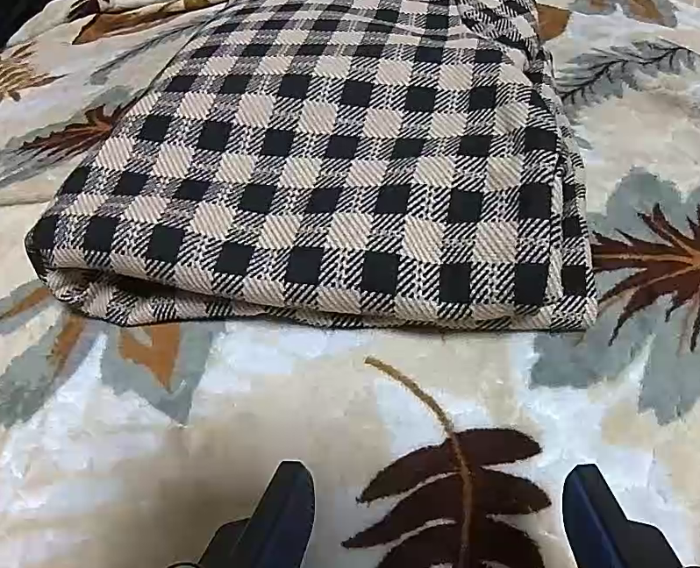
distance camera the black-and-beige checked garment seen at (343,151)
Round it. 21 cm
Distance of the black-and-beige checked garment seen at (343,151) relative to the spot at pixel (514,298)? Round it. 9 cm
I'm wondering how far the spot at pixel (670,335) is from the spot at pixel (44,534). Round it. 24 cm
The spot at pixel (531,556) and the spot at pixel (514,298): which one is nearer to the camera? the spot at pixel (531,556)
